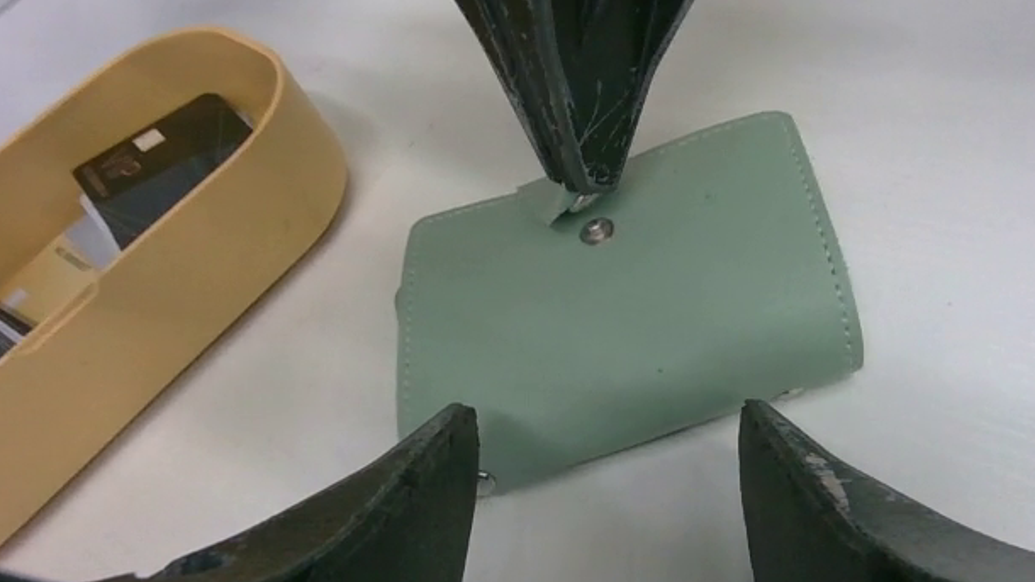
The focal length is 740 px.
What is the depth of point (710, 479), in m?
0.160
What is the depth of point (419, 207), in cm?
23.2
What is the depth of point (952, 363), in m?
0.159
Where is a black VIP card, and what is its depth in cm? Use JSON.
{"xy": [143, 173], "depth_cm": 24.1}
